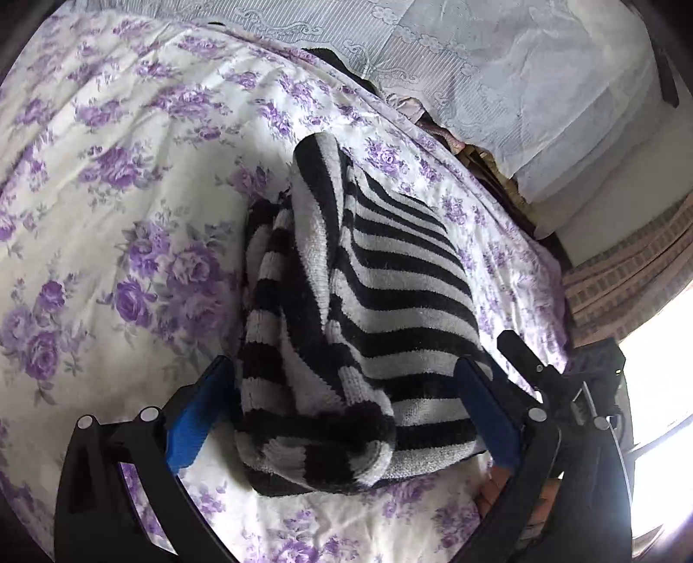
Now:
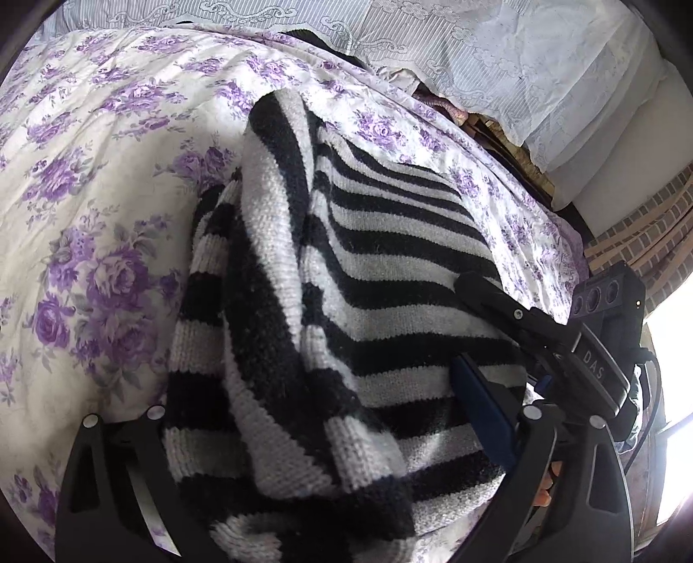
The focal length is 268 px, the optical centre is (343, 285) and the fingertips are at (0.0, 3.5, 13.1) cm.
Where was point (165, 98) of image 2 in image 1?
[213, 107]
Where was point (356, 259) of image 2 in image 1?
[370, 272]
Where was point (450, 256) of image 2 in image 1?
[439, 273]
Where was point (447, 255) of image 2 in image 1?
[437, 272]
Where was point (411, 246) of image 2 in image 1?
[410, 264]
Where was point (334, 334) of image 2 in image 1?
[350, 327]
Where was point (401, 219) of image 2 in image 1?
[403, 243]
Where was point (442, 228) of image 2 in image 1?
[432, 252]
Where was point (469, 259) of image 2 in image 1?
[452, 277]
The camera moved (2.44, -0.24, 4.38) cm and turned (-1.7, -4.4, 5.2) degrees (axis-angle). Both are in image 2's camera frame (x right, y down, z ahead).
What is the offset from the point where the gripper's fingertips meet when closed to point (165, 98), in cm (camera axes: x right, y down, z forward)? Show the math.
Match in image 1: (213, 107)
Lens distortion: too large to triangulate
Estimated depth ≈ 13.0 cm
Right of the camera ≈ -13.5 cm
Down from the camera ≈ -14.2 cm
Offset = (right, down, depth) − fingertips = (-13.5, -14.2, 13.0) − (0.0, 3.5, 13.1) = (-13.5, -17.7, -0.1) cm
Would closing now pinch that exact spot? no
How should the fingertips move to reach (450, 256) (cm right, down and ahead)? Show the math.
Match in image 1: (439, 273)
Lens distortion: too large to triangulate
Estimated depth ≈ 14.3 cm
Right of the camera ≈ 6.1 cm
Down from the camera ≈ -1.6 cm
Offset = (right, down, depth) − fingertips = (6.1, -1.6, 14.3) − (0.0, 3.5, 13.1) = (6.1, -5.1, 1.2) cm
Would closing now pinch that exact spot? no
